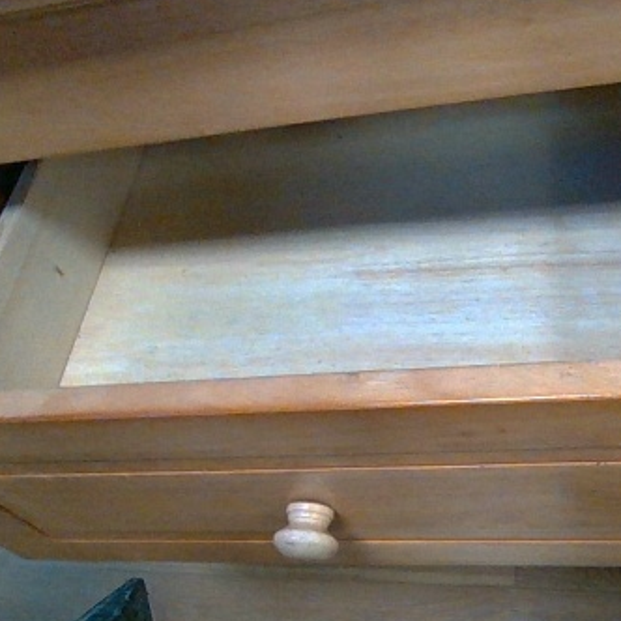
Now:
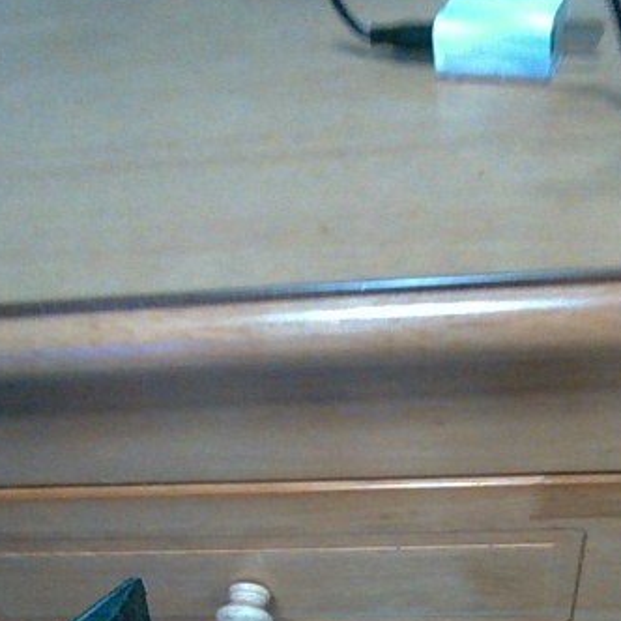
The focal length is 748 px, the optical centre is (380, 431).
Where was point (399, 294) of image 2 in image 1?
out of view
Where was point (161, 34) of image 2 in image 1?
out of view
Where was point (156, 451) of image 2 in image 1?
[253, 83]
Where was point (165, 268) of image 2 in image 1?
out of view
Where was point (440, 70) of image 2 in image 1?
out of view
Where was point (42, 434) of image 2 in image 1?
[147, 71]
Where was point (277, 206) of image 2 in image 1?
out of view
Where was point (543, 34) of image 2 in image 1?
out of view
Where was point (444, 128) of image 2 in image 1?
out of view
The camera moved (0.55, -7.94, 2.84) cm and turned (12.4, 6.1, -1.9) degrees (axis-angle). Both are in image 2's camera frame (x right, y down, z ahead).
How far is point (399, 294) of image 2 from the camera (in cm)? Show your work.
Match in image 1: out of view, so can't triangulate
Depth by eye: about 20.8 cm
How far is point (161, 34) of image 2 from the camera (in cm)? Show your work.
Match in image 1: out of view, so can't triangulate
Depth by eye: about 37.9 cm
